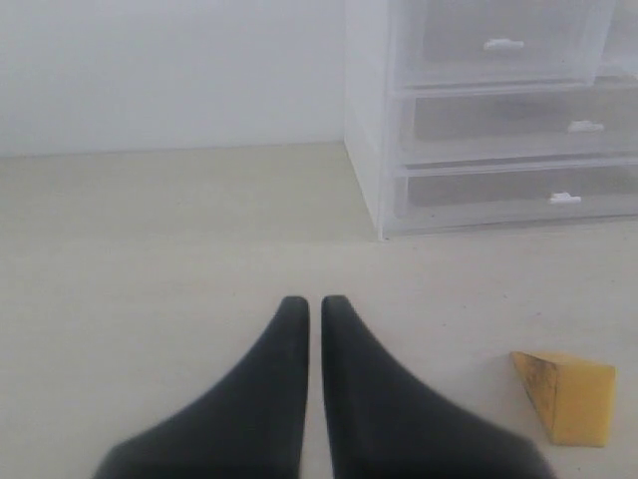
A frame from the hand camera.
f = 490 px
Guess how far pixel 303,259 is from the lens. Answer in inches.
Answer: 18.3
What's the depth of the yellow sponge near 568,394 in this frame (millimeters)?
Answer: 290
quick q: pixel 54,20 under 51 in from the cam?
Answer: Yes.
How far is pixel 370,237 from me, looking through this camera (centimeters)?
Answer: 49.4
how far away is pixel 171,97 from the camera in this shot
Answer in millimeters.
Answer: 640
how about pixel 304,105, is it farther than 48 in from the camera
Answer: No.
